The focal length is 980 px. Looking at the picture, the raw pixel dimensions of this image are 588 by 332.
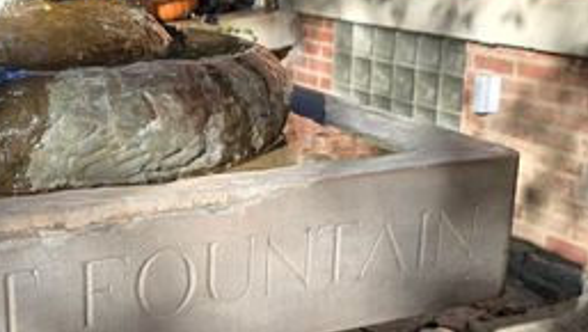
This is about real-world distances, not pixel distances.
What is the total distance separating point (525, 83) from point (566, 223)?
2.15 ft

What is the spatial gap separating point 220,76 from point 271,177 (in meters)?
0.35

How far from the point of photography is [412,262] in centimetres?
187

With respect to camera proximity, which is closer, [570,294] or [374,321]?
[374,321]

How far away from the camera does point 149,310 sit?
160 cm

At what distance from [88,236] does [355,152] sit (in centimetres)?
79

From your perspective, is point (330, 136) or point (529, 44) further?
point (529, 44)

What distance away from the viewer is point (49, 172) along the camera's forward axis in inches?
68.1

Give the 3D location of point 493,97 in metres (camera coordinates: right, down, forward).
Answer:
(0.92, -0.32, 4.73)

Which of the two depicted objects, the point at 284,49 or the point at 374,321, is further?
the point at 284,49

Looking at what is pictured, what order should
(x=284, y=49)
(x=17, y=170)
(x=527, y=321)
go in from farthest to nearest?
(x=284, y=49)
(x=527, y=321)
(x=17, y=170)

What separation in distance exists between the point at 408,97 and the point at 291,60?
1.22 meters

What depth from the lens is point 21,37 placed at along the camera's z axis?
2.12 m

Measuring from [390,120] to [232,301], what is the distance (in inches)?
31.8

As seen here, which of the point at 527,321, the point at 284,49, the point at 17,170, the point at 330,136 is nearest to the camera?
the point at 17,170

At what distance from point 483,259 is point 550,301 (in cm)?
272

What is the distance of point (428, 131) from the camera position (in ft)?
7.20

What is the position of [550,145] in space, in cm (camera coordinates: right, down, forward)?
(113, -9, 451)

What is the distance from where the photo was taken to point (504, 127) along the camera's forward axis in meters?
4.77

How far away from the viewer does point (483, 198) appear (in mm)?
1936

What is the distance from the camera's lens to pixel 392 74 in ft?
18.1

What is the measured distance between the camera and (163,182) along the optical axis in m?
1.79

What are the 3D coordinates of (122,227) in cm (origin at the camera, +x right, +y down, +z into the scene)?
(-27, 10, 154)
